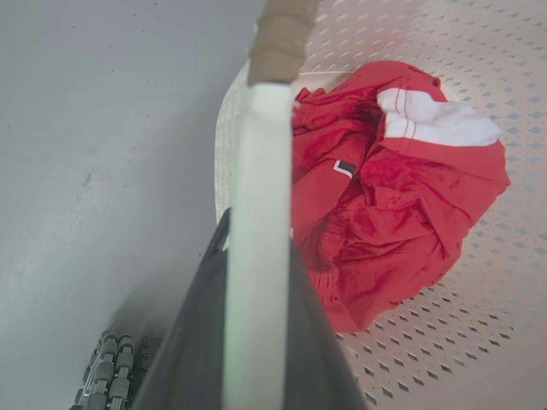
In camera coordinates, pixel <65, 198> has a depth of 351 mm.
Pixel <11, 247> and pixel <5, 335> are 123 mm apart.
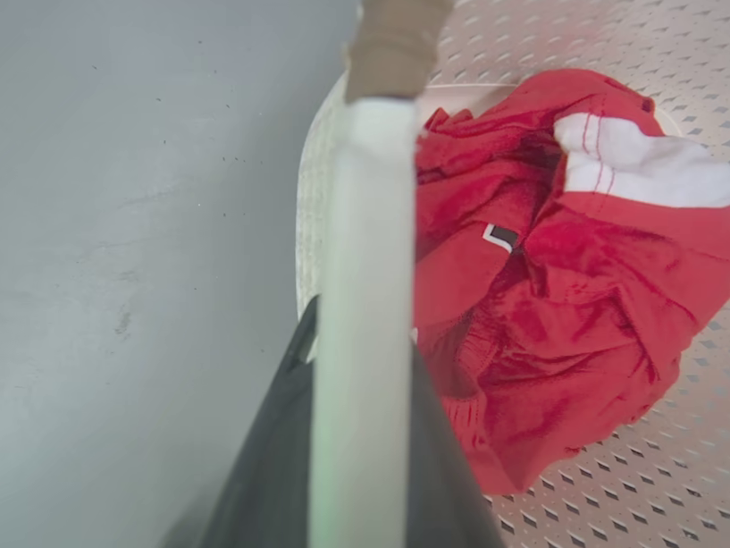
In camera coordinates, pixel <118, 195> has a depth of 352 mm.
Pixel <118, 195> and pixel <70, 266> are 69 mm apart.
